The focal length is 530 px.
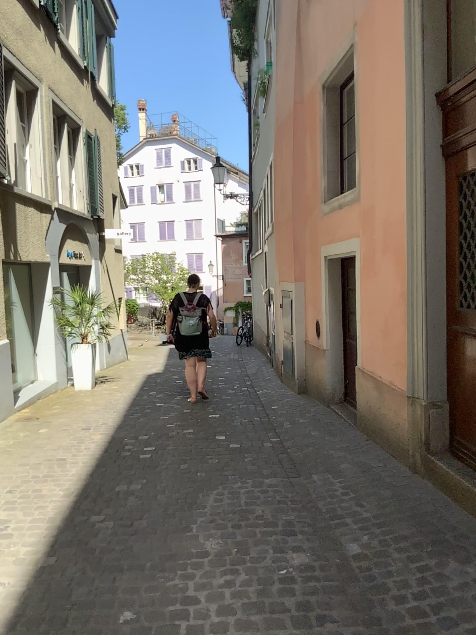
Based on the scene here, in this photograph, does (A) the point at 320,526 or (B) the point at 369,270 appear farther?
(B) the point at 369,270

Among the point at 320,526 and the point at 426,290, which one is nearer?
the point at 320,526

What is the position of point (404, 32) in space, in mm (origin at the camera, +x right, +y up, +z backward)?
(1060, 1818, -3393)

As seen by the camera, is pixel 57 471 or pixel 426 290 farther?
pixel 57 471

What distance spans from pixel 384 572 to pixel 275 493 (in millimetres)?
1143

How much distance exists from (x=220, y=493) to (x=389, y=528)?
115 cm

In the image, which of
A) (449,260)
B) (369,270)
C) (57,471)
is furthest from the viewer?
(369,270)

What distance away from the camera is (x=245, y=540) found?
2850 mm

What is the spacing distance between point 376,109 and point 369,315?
163 centimetres

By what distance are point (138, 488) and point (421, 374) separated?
207 centimetres

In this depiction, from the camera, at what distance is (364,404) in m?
4.58

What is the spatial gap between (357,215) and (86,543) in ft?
10.9

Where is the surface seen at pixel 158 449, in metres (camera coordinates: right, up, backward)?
(-0.70, -1.16, -4.59)

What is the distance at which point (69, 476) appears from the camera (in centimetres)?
392

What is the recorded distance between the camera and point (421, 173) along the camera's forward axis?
11.3 feet

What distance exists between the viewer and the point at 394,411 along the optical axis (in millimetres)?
3906

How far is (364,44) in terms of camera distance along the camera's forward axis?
14.1ft

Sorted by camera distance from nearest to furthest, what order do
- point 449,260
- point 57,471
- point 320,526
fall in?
point 320,526 → point 449,260 → point 57,471

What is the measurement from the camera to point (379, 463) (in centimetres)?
386

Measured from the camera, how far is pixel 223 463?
4.17 metres

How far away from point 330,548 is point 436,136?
2.54 m

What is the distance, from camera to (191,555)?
2.69 m

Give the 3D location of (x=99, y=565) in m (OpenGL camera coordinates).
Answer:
(-0.69, -1.23, -2.60)
